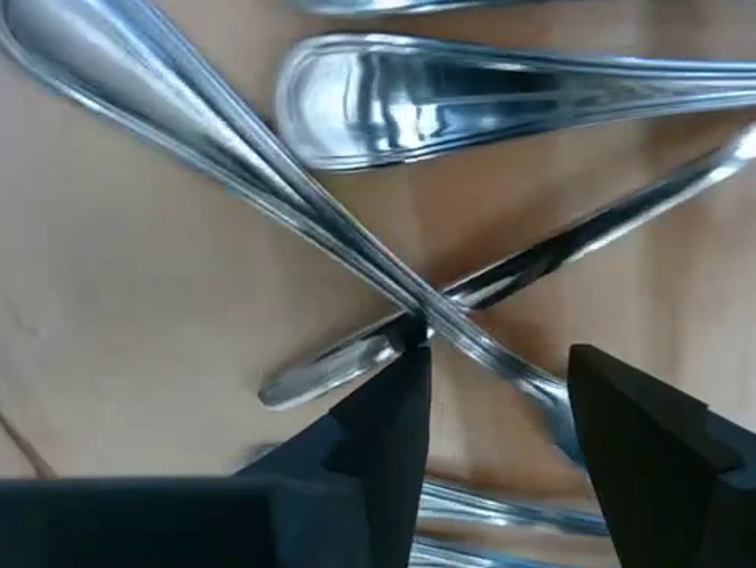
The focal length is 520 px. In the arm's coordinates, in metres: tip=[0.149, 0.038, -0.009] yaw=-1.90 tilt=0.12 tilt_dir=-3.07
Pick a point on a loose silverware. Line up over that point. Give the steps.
Loose silverware: pixel (472, 299)
Where the gripper would land: (503, 359)
Gap right in the image ≈ -0.007 m
Gap up in the image ≈ 0.014 m
Image right, in the arm's axes = (cos(yaw), sin(yaw)) = (cos(-1.90), sin(-1.90)) = (-0.323, -0.946)
Image up, in the arm's axes = (-sin(yaw), cos(yaw)) = (0.946, -0.323)
Move = gap right × image right + gap up × image up = -0.007 × (-0.323, -0.946) + 0.014 × (0.946, -0.323) = (0.016, 0.002) m
Target = tip + move = (0.149, 0.038) + (0.016, 0.002) = (0.165, 0.040) m
Length of the move = √(0.016² + 0.002²) = 0.016 m
Lined up already (within 0.02 m)? 0.016 < 0.02, so yes
